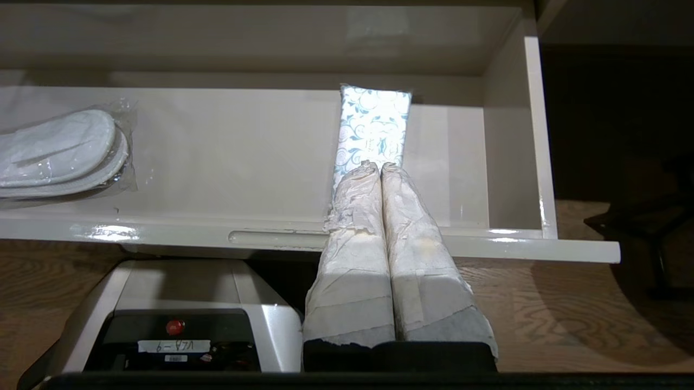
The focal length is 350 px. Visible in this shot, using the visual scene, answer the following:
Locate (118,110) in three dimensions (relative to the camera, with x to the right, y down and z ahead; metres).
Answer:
(-0.382, -0.144, 0.575)

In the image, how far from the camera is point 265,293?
64.0 cm

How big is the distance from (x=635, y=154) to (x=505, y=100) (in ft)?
2.560

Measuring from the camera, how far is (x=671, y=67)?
1.022 metres

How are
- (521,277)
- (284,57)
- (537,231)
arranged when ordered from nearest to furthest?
(537,231) → (284,57) → (521,277)

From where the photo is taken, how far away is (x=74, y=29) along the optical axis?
484 mm

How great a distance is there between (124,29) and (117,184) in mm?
232

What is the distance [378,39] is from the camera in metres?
0.478

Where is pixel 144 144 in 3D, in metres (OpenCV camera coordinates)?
(-0.329, -0.084, 0.560)

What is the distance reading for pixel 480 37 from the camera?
18.37 inches

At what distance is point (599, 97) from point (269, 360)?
112.7 centimetres

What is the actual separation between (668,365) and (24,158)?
1395 millimetres

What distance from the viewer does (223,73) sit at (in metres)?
0.584

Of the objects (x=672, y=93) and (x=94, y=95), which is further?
(x=672, y=93)

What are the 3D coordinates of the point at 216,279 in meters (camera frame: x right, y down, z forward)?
(-0.243, 0.156, 0.642)

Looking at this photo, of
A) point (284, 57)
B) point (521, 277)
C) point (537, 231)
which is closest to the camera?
point (537, 231)

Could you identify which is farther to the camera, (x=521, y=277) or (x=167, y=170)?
(x=521, y=277)

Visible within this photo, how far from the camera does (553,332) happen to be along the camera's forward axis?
0.856m

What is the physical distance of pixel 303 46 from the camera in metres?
0.502

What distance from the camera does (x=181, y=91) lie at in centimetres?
58.0

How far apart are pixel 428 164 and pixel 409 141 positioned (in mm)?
48

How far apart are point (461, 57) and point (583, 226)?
2.211 ft
